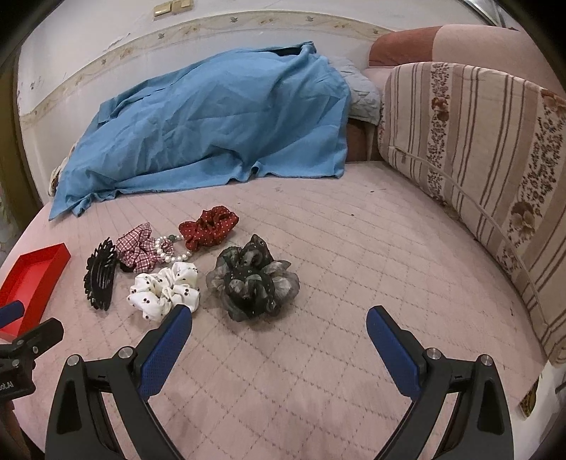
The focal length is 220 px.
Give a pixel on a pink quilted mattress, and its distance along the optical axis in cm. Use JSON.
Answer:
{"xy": [318, 354], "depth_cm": 18.9}

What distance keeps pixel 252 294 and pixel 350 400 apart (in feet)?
0.448

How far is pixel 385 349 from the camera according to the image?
85 millimetres

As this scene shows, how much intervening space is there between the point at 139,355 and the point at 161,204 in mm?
446

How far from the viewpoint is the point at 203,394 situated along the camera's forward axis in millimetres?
157

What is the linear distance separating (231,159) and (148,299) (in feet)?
1.437

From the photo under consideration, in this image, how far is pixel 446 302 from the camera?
21.0 cm

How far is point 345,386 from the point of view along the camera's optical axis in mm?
159

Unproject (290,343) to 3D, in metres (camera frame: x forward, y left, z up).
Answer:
(0.200, -0.011, -0.098)

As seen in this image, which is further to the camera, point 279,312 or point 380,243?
point 380,243

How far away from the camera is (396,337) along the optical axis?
0.077 meters

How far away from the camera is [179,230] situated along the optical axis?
323 mm

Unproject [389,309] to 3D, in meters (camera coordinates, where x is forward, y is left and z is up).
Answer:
(0.218, -0.125, -0.073)

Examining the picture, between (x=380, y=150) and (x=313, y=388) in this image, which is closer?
(x=313, y=388)

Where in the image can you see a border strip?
(106,60)

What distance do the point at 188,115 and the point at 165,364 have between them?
1.827 ft

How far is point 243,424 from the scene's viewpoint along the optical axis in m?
0.136

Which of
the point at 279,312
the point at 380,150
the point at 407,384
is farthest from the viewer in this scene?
the point at 380,150

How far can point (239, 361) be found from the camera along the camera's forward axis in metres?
0.186
